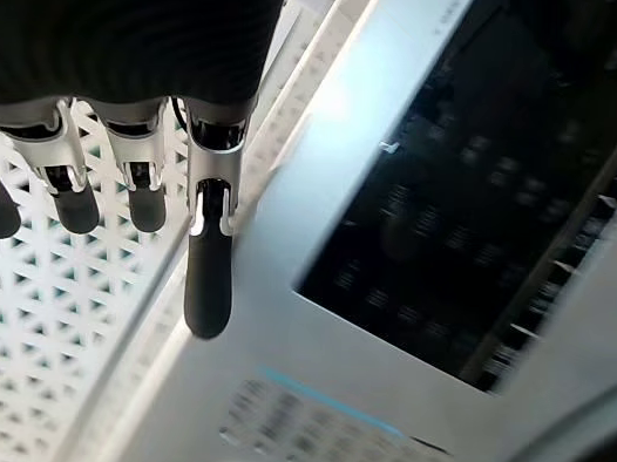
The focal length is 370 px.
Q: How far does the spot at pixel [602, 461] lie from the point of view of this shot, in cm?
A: Around 12.7cm.
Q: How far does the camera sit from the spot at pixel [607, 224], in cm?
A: Roughly 14.0cm from the viewpoint.
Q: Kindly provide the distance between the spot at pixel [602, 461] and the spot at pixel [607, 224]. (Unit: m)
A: Approximately 0.080m.
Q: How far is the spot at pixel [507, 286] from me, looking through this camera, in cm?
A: Roughly 14.4cm.
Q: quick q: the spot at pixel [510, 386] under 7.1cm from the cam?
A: no
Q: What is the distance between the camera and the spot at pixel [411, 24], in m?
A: The camera is 0.121m from the spot at pixel [411, 24].
